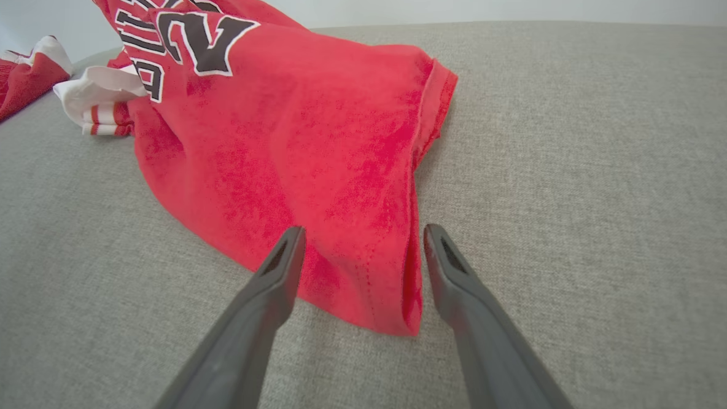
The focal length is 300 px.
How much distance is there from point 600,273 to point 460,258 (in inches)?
2.53

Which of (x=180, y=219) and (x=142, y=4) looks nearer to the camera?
(x=180, y=219)

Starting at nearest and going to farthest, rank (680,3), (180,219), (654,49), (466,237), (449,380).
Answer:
1. (449,380)
2. (466,237)
3. (180,219)
4. (654,49)
5. (680,3)

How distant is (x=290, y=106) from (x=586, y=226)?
15.0 cm

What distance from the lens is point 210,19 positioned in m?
0.201

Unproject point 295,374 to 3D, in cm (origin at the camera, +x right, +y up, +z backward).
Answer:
(-2.5, -6.2, -10.6)

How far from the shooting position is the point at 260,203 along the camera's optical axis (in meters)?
0.154

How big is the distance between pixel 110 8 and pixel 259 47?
0.553ft

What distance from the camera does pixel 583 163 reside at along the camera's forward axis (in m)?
0.142

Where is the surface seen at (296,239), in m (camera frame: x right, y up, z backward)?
(-0.022, -0.012, -0.101)

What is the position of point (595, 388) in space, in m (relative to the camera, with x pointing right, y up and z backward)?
(0.075, -0.059, -0.087)

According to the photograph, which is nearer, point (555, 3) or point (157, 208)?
point (157, 208)

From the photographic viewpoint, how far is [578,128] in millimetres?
158

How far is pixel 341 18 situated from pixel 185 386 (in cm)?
57.9

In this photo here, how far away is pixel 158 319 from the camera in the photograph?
5.21 inches

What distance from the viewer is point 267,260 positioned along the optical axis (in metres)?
0.092

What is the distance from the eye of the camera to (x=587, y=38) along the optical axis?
22.9cm

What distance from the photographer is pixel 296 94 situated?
162 millimetres

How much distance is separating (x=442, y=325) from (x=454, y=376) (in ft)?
0.056

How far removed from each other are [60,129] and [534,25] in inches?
16.93

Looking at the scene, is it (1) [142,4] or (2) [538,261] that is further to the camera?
(1) [142,4]

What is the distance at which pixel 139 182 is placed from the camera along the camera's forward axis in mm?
194

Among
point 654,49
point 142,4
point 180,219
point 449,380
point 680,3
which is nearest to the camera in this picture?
point 449,380
